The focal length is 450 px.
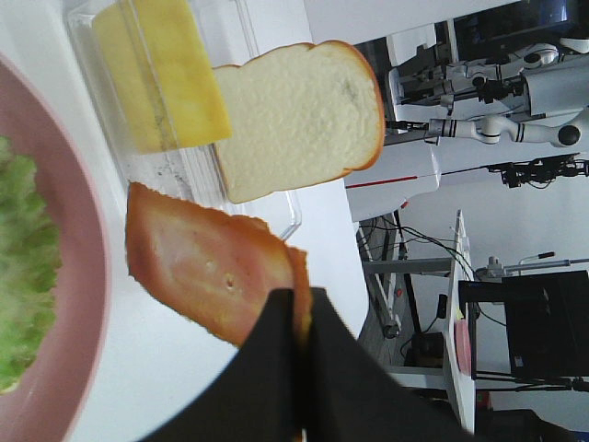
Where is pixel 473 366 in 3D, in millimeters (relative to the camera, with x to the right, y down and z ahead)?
(687, 631, 1743)

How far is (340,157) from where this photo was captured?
13.07 inches

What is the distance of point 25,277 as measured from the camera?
0.188 m

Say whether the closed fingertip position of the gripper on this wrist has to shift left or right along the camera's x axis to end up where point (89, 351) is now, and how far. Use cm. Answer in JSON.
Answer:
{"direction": "left", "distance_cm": 9.2}

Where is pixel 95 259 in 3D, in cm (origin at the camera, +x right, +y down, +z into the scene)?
(-9.3, 2.7, 21.5)

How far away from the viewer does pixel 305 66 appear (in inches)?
12.67

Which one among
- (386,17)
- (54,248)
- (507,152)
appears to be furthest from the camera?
(507,152)

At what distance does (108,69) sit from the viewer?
25.8 cm

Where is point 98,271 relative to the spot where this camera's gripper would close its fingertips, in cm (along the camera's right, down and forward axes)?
(-9.1, 0.1, 9.4)

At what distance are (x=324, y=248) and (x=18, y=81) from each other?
1.392 feet

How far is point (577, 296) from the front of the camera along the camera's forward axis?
1.795 metres

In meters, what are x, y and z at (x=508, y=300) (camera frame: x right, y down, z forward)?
(0.887, 0.410, 1.886)

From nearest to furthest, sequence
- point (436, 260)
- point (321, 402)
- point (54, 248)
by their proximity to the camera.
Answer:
point (321, 402), point (54, 248), point (436, 260)

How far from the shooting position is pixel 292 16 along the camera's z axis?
558mm

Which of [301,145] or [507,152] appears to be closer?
[301,145]

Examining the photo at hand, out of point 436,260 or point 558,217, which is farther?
point 558,217

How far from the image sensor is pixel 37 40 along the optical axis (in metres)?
0.237

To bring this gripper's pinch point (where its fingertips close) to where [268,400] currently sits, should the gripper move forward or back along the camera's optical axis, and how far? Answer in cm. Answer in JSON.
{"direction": "back", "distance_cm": 5.1}

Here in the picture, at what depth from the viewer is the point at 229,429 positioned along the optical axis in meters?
0.061

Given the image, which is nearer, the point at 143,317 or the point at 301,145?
the point at 143,317

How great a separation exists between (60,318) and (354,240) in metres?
0.514

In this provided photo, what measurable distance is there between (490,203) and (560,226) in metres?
0.435

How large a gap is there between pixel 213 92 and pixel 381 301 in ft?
11.117

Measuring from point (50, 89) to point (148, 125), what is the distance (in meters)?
0.052

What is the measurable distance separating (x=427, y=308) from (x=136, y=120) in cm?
372.0

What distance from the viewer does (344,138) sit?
0.328 meters

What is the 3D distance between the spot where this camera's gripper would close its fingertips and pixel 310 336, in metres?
0.029
